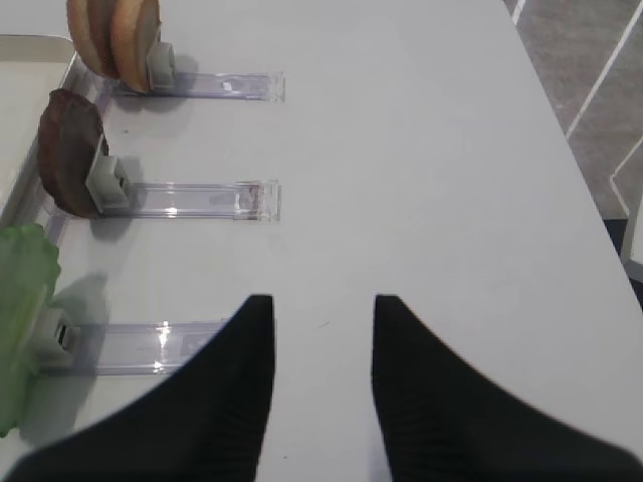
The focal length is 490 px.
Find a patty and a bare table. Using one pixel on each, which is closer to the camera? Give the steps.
Patty: pixel (69, 151), depth ≈ 29.3 cm
Bare table: pixel (422, 151), depth ≈ 42.7 cm
Compare the depths: 29.3 < 42.7
Closer to the camera: patty
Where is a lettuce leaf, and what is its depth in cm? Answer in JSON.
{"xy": [22, 302], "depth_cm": 24.3}
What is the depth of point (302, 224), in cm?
36.2
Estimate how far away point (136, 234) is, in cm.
34.4
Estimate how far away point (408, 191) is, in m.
0.396
